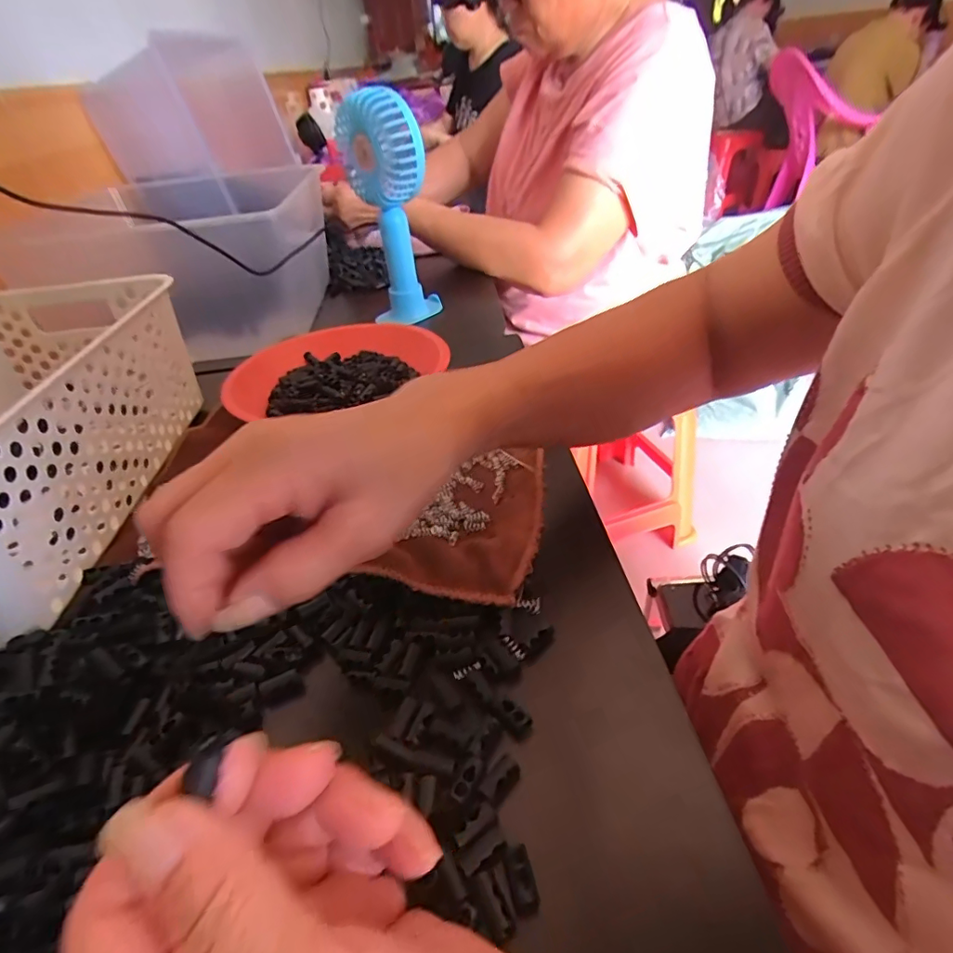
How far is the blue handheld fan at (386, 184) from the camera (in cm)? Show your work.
Edge pixels: (367, 86), (421, 323)
Physical span ~ 26.3 cm
Apparent span = sqrt((421 - 367)**2 + (323 - 86)**2) = 243 px
Focal length ~ 530 px
Distance = focal length * physical span / apparent span = 530 * 26.3 / 243 = 57.4 cm
